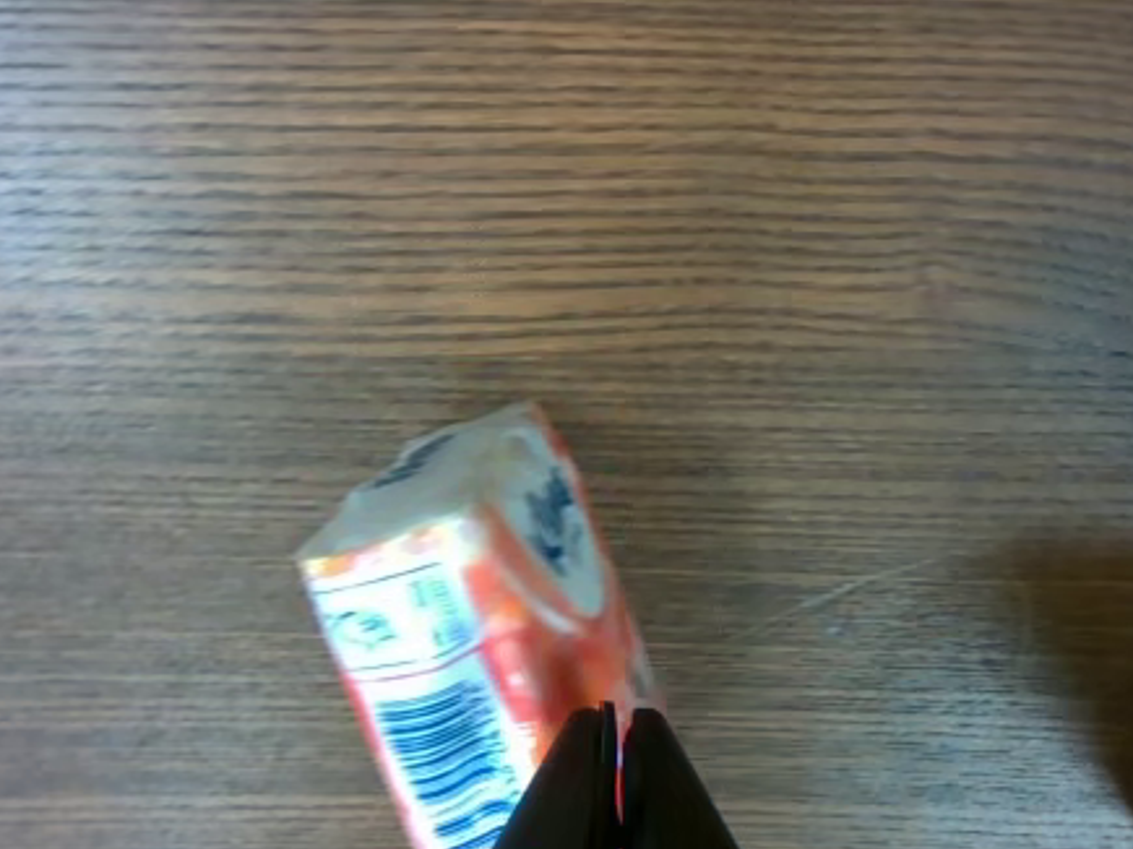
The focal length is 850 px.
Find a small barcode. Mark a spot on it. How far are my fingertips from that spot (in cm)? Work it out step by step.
Where the fingertips would meet: at (615, 748), depth ≈ 9.5 cm
Small barcode: at (444, 730), depth ≈ 9.9 cm
Forward = object depth - fingertip depth = 9.9 - 9.5 = 0.4 cm
Right of the fingertips ≈ -2.0 cm
Down from the fingertips ≈ 0.0 cm
Straight-line distance = sqrt(forward^2 + right^2 + down^2) = sqrt(0.4^2 + (-2.0)^2 + 0.0^2) = 2.0 cm
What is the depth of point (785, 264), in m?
0.141
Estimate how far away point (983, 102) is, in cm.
13.6
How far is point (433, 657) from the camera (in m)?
0.097
